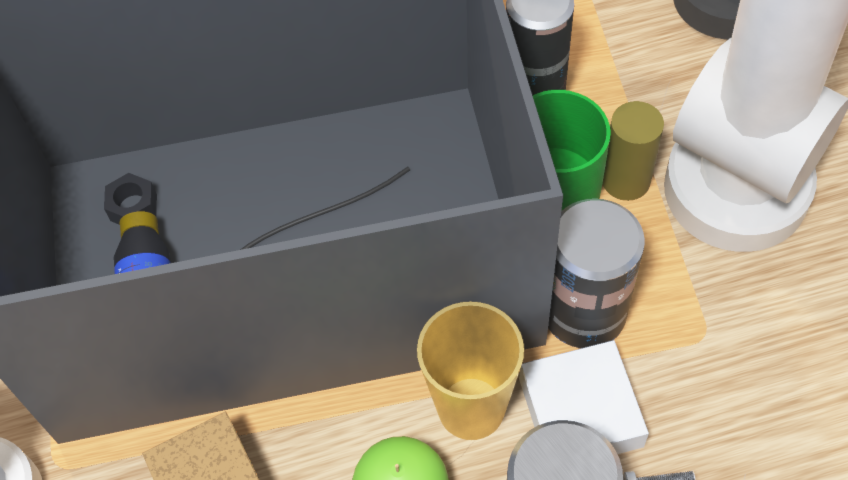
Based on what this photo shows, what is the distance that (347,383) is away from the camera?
35.95 inches

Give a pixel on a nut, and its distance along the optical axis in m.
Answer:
(125, 191), 0.999 m

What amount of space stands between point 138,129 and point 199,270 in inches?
12.58

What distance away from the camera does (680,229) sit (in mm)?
973

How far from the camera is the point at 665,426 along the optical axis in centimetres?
89.0

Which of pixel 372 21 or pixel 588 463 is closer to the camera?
pixel 588 463

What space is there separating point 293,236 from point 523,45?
243 millimetres

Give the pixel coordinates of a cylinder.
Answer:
[632,150]

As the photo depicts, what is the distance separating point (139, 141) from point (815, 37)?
56.2 cm

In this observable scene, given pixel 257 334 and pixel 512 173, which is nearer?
pixel 257 334

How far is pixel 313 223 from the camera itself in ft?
3.236

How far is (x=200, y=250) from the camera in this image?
38.51 inches

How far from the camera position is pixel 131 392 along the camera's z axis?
85.1 centimetres

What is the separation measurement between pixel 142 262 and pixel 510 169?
0.964 feet

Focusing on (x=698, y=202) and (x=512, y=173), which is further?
(x=698, y=202)

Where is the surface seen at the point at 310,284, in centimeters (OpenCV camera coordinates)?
(-7.3, 2.9, 76.8)

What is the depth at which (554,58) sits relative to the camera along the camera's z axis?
0.951 metres

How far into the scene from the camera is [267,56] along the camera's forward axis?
95.9cm

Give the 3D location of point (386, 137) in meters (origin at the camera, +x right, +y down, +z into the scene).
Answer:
(-0.032, -0.088, 1.026)
